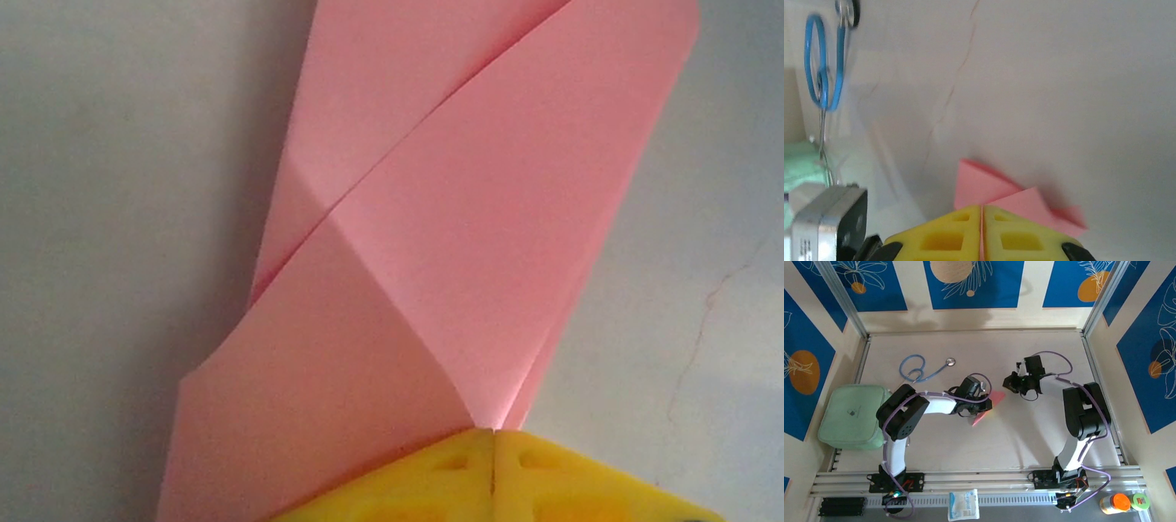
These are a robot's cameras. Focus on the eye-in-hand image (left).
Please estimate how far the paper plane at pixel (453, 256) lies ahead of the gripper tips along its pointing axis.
1.0 centimeters
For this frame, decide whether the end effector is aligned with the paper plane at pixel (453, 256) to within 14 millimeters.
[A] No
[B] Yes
A
